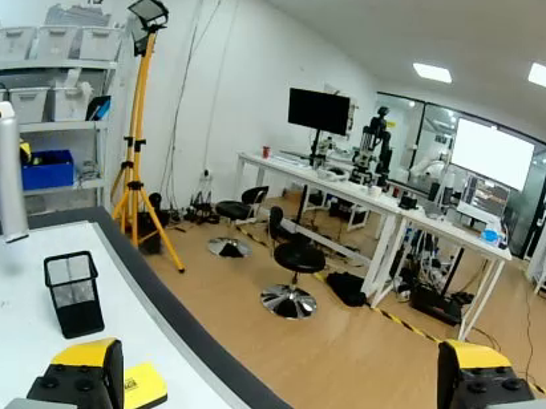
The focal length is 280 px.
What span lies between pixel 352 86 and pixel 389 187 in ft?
9.19

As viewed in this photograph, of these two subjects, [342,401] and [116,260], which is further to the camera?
[342,401]

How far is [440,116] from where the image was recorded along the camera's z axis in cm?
476.4

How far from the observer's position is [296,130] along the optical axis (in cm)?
398.0

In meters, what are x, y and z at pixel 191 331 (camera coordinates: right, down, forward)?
(-0.126, 0.192, 0.386)

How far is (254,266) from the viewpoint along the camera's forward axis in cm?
215.4

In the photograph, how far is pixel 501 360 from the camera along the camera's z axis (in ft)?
0.19

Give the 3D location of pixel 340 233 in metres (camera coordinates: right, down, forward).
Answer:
(0.789, 0.328, 3.189)

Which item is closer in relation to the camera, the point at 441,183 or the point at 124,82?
the point at 124,82

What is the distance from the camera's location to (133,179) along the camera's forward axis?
5.742 feet

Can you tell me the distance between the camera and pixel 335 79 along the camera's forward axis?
430.9 centimetres

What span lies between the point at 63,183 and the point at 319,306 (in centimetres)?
191.3

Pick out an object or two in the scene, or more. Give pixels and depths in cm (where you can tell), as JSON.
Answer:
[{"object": "eraser", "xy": [144, 389], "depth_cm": 23.8}, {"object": "whiteboard", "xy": [15, 357]}, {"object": "probe", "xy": [9, 178]}, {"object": "holder", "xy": [76, 292], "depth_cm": 28.8}]

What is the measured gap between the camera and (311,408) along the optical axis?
3.241ft

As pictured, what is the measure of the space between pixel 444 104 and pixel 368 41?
2.31 meters

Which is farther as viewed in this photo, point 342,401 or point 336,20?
point 336,20

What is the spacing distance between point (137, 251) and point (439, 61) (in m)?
4.54

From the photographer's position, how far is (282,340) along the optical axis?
141.0 centimetres
